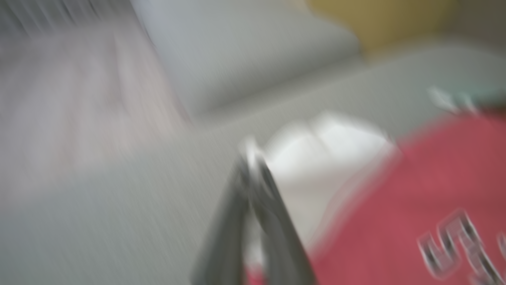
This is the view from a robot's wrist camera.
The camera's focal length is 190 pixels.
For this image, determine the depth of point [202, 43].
21.4 inches
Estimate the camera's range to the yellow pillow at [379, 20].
22.4 inches
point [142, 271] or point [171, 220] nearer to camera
point [142, 271]
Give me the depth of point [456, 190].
7.0 inches
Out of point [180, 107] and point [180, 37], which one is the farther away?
point [180, 107]
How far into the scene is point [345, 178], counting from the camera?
5.5 inches
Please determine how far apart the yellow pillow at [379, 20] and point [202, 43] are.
21.2 inches
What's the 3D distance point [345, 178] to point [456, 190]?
5.3 inches
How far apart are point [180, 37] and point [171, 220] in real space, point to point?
24.5 inches
